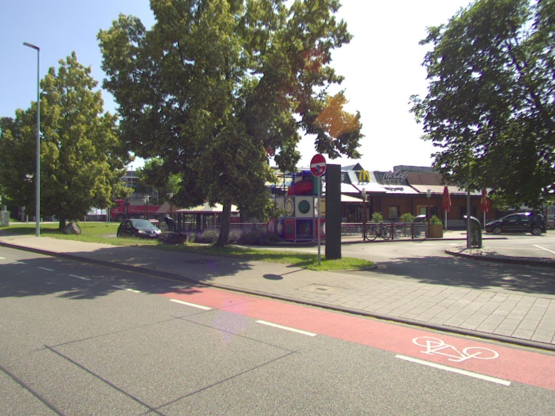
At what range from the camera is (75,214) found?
1062 inches

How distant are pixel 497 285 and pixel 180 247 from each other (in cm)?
980

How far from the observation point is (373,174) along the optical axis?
37.7m

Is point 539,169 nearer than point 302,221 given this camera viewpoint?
Yes

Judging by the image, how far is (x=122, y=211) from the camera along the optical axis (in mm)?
58518

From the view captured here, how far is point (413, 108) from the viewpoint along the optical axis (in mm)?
15198

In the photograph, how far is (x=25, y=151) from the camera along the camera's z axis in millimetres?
25403

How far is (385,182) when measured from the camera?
37318mm

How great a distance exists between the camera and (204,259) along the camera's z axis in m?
11.6

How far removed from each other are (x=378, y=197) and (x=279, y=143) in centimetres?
2247

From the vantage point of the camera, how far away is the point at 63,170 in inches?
1003

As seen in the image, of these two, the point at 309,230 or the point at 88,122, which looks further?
the point at 88,122

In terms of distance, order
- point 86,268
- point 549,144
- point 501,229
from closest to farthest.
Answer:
point 86,268
point 549,144
point 501,229

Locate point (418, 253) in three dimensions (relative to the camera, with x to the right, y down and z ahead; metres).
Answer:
(5.75, 1.82, 17.37)

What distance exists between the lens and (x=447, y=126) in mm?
14821

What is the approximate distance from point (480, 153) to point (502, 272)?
6.94 metres

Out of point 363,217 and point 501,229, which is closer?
point 363,217

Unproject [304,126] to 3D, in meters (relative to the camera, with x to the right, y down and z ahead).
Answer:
(0.97, -2.97, 15.36)

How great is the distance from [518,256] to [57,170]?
24.4m

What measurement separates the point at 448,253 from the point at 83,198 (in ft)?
76.3

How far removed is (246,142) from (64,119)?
928 inches

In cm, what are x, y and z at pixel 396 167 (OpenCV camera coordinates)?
(1205, -406, 4309)

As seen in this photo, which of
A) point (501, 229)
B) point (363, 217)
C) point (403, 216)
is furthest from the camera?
point (403, 216)
